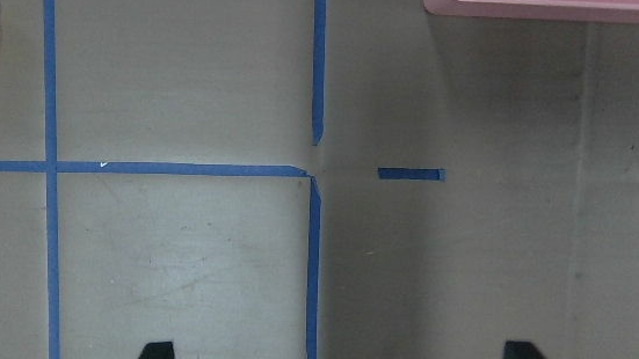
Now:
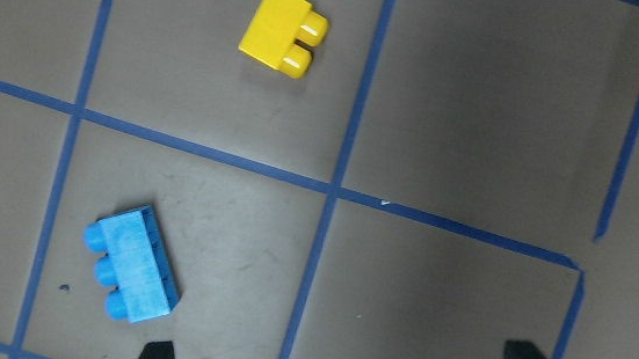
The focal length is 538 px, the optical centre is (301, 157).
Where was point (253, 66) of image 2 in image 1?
out of view
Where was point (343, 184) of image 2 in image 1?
[58, 158]
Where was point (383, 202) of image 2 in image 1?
[102, 164]
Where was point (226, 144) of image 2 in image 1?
out of view
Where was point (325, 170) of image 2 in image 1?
[35, 150]
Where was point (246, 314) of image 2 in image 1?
[5, 310]
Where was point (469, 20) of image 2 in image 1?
out of view
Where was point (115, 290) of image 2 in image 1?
out of view
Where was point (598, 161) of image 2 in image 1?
[297, 66]
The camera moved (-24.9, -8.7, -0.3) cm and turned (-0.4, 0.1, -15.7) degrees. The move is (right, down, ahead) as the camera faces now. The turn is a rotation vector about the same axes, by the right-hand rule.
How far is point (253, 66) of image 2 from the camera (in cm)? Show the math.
In image 1: out of view, so can't triangulate
Depth ≈ 48.0 cm
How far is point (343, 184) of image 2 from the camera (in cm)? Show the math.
In image 1: (58, 158)
Lens distortion: small
Corrected for the turn = (58, 158) rotated by (0.4, -0.1, 15.7) degrees = (66, 88)
Disparity in x = 66 − 343 = -277 px
Pixels from centre = 66 − 301 = -235 px
Depth = (focal length × move right − pixels from centre × move ahead) ÷ disparity = (538 × (-24.9) − (-235) × (-0.3)) ÷ (-277) = (-13396.2 − 70.5) ÷ (-277) = -13466.7 ÷ (-277) = 48.6 cm
